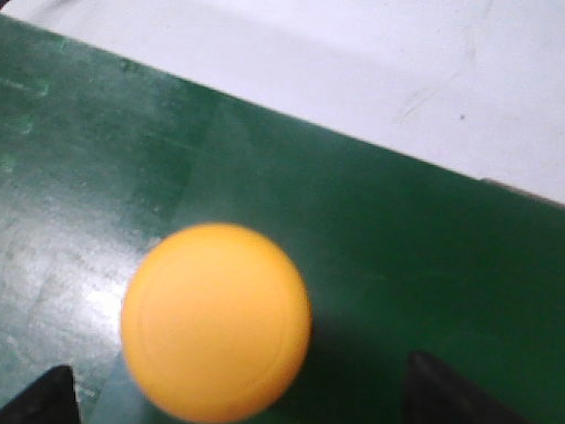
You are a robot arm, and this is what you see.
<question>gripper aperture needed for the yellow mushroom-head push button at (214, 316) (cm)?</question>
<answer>4 cm.</answer>
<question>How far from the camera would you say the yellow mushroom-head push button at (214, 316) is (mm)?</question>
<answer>101 mm.</answer>
